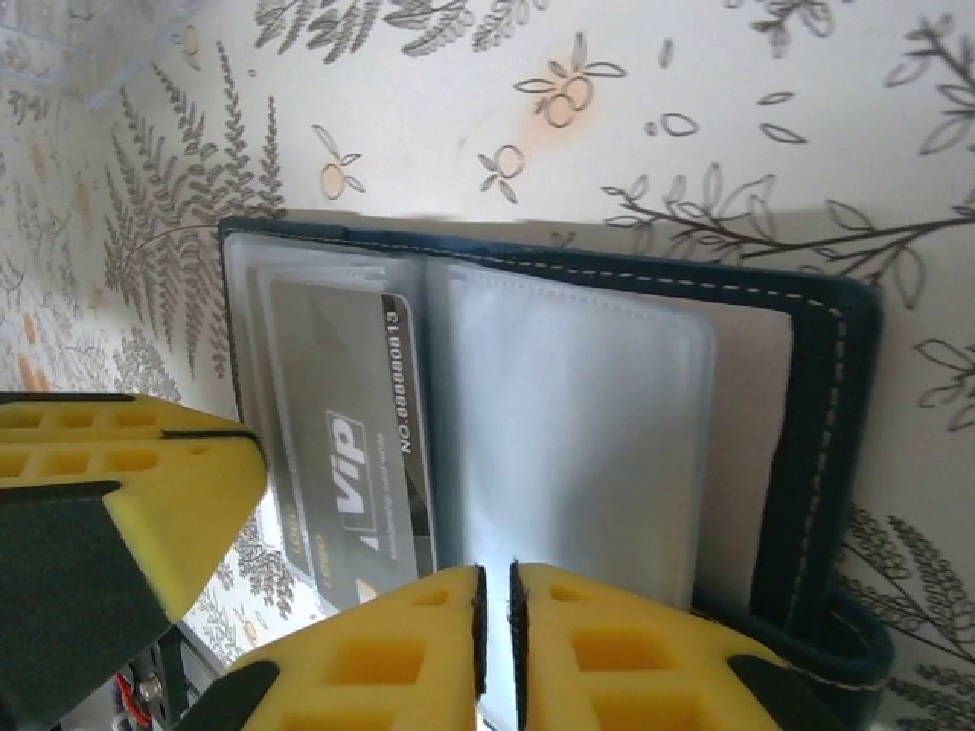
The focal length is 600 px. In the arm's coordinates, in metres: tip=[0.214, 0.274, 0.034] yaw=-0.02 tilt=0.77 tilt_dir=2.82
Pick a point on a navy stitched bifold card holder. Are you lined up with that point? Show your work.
Navy stitched bifold card holder: at (797, 335)
Going straight down, the gripper lands at: (552, 555)
Error right in the picture ≈ 0.034 m
Error up in the picture ≈ 0.042 m
Picture right, in the arm's axes = (cos(yaw), sin(yaw)) = (cos(-0.02), sin(-0.02)) = (1.000, -0.020)
Picture up, in the arm's axes = (-sin(yaw), cos(yaw)) = (0.020, 1.000)
Move = error right × picture right + error up × picture up = 0.034 × (1.000, -0.020) + 0.042 × (0.020, 1.000) = (0.035, 0.041) m
Target = tip + move = (0.214, 0.274) + (0.035, 0.041) = (0.249, 0.315) m
Distance to move = √(0.035² + 0.041²) = 0.054 m
Lined up (within 0.02 m)? 0.054 ≥ 0.02, so no
